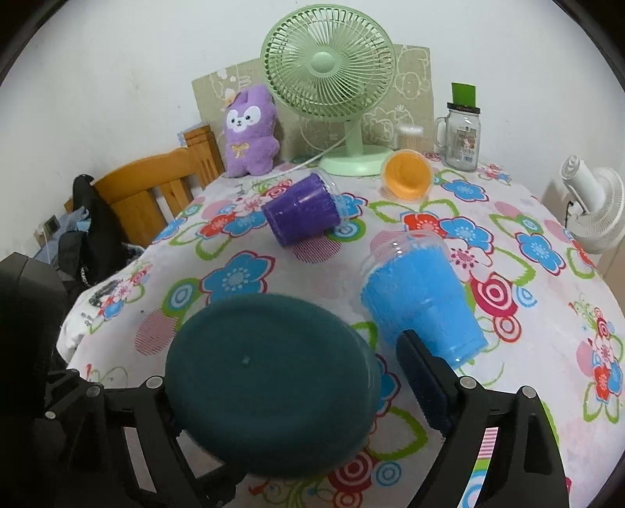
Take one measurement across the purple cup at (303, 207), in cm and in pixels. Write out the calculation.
Actual span ≈ 6.4 cm
Endpoints: (291, 186), (320, 235)
Apparent span = √((320 − 291)² + (235 − 186)²) = 57 px
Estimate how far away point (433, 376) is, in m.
0.075
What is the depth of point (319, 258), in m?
0.252
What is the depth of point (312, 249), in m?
0.265
